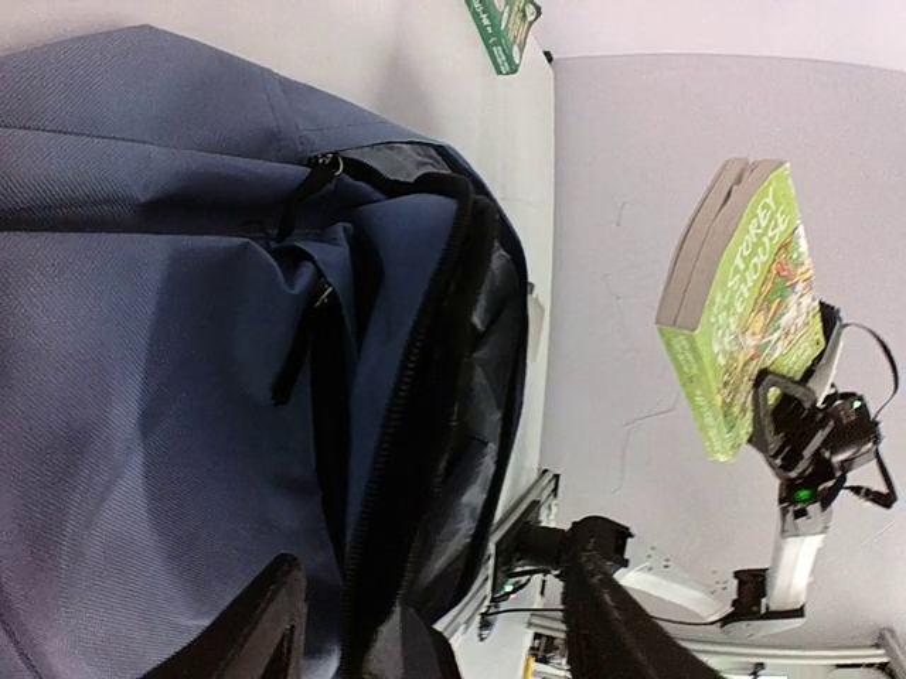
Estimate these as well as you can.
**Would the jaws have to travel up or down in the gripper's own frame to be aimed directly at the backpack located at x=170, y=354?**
up

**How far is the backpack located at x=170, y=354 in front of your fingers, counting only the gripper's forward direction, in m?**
0.055 meters

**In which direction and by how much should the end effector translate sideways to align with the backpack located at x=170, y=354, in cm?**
8.4 centimeters left

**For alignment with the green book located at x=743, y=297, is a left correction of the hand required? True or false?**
false

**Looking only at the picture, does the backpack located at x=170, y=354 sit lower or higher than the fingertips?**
higher

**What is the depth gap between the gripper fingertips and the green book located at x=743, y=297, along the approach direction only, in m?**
0.171 meters

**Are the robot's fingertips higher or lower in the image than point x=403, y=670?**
higher

